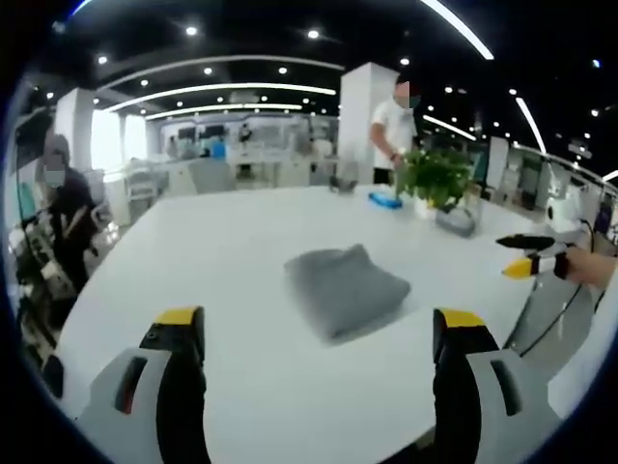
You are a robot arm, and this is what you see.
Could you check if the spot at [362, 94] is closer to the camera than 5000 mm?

yes

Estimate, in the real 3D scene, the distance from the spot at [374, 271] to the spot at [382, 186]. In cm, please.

approximately 108.2 cm

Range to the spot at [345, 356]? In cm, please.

approximately 25.4 cm

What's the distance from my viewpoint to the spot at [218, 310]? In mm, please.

approximately 317 mm

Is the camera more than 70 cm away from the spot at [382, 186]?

yes

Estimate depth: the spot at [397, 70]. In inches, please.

approximately 117.9 in

